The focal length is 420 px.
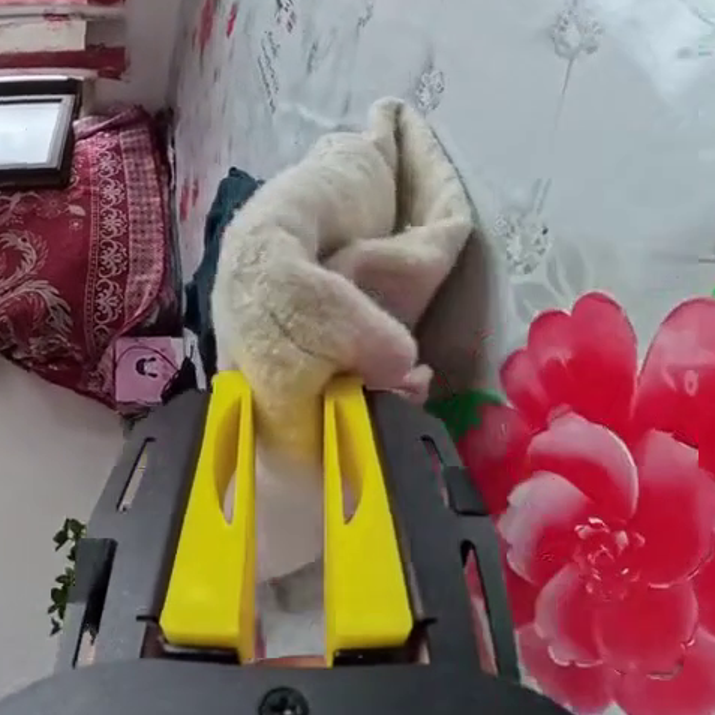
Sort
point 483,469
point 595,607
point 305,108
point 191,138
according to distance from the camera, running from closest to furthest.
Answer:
point 595,607
point 483,469
point 305,108
point 191,138

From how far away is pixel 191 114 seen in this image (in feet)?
3.357

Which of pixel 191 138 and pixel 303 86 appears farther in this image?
pixel 191 138

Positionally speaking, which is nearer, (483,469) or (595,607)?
(595,607)

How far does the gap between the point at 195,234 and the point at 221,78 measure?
38.4 cm

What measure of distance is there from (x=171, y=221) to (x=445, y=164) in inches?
48.30

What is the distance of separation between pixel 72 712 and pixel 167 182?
1529mm

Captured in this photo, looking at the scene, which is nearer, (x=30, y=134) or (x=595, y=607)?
(x=595, y=607)

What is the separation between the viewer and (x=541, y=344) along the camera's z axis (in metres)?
0.194

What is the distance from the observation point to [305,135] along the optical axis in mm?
418

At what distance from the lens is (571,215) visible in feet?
0.577

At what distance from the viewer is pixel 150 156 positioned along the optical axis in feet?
4.211

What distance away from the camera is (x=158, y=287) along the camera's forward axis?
114.1cm

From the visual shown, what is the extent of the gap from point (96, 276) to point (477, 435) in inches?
47.81

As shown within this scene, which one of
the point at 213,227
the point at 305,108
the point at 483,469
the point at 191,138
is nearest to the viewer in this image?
the point at 483,469

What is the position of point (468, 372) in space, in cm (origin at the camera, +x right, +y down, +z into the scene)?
(6.3, 0.8, 23.6)

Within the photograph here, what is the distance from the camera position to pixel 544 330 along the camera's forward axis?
193 mm

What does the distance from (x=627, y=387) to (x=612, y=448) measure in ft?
0.085

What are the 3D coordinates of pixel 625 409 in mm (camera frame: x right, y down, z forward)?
(111, 19, 157)

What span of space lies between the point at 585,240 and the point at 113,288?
4.043 ft

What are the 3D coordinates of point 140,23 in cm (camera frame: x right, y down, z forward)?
(-66.2, -115.7, 104.2)

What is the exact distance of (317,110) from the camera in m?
0.388

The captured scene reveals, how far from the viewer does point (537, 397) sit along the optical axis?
0.196 m
